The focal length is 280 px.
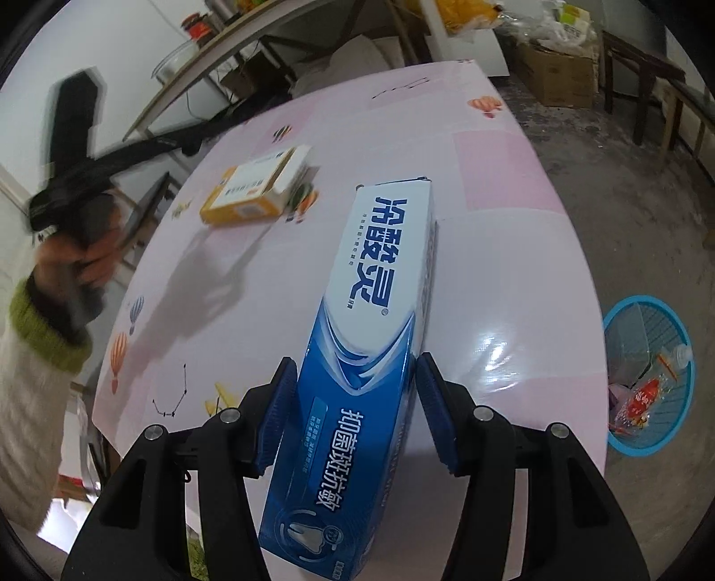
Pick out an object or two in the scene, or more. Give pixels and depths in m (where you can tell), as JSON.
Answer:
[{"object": "pink tabletop", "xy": [491, 250], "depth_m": 0.142}, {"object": "blue basket", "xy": [670, 322]}, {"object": "long blue-and-white toothpaste box", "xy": [370, 330], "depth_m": 0.108}]

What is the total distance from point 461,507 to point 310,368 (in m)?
0.10

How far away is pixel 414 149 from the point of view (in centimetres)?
20.9

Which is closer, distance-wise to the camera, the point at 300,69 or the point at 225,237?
the point at 225,237

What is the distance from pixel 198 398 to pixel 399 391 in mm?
172

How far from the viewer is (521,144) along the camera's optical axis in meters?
0.17

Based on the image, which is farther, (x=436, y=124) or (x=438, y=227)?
(x=436, y=124)

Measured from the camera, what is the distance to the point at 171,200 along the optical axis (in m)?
1.13

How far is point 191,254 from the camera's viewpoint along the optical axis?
0.965ft

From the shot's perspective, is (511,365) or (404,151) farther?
(404,151)

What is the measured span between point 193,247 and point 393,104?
302 millimetres

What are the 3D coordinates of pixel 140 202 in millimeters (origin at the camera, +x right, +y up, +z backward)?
(-1150, 497, -1078)

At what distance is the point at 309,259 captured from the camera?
7.74 inches

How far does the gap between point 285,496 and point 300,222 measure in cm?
19.7

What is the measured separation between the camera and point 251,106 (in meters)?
0.81

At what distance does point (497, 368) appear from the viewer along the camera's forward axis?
114 mm

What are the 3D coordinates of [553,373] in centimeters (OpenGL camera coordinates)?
(9.3, -3.7, -10.1)

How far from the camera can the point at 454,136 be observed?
7.84 inches
